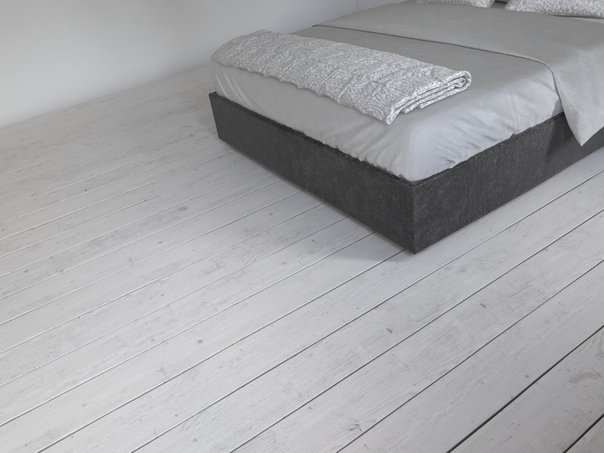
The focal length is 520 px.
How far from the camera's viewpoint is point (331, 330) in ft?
5.59

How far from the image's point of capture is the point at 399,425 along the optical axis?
53.9 inches

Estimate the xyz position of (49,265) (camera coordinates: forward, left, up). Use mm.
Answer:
(2254, 1086, -177)

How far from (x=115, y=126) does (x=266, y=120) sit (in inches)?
64.9

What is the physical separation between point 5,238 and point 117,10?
8.11 ft

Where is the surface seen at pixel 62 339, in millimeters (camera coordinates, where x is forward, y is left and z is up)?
(1838, 840, -403)

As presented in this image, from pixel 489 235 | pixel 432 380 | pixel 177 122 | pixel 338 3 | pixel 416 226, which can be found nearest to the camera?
pixel 432 380

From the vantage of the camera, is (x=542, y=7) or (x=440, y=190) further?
(x=542, y=7)

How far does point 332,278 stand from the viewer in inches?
75.9

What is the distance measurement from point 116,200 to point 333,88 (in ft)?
4.41

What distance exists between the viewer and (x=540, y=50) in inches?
82.2

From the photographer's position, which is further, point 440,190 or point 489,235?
point 489,235

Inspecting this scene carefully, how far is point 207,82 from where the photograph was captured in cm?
430

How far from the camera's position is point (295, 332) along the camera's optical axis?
171 cm

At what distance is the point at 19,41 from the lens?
12.9 feet

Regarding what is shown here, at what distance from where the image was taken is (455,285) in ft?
5.92

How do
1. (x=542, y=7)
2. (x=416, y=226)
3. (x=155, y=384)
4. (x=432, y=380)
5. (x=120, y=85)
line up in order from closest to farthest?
(x=432, y=380), (x=155, y=384), (x=416, y=226), (x=542, y=7), (x=120, y=85)

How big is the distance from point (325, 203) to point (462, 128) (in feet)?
2.55

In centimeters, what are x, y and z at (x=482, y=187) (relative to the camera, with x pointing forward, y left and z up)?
(199, -69, 14)

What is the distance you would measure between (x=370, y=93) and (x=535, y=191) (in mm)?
903

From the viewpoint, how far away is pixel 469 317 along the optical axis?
1666 millimetres

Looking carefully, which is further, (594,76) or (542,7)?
(542,7)

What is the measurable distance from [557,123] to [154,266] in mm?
1733
